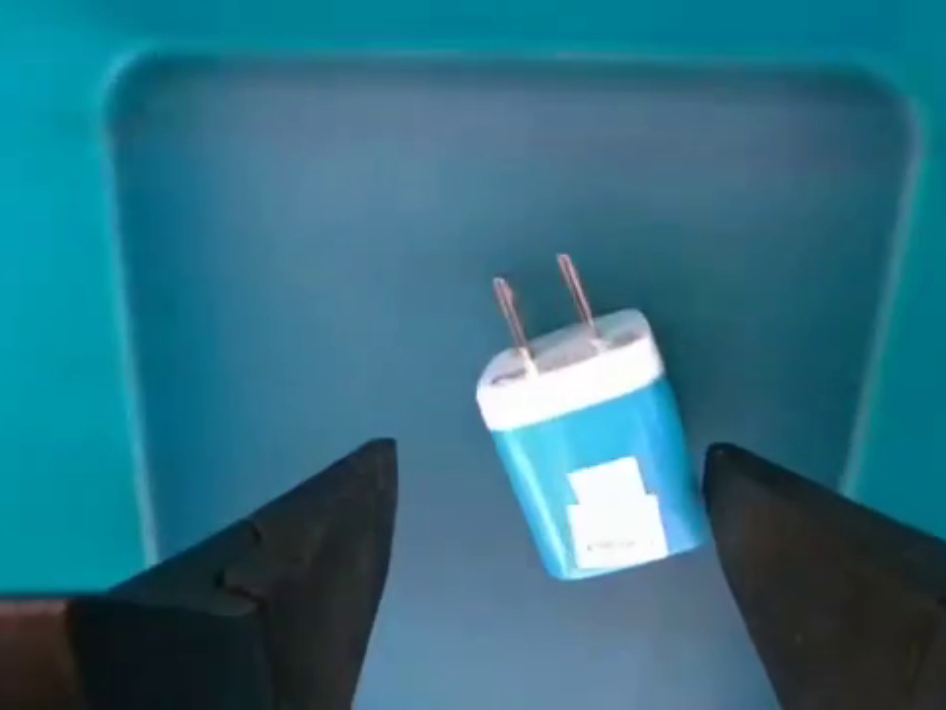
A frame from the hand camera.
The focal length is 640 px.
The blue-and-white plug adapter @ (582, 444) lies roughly 13 millimeters from the fingertips.
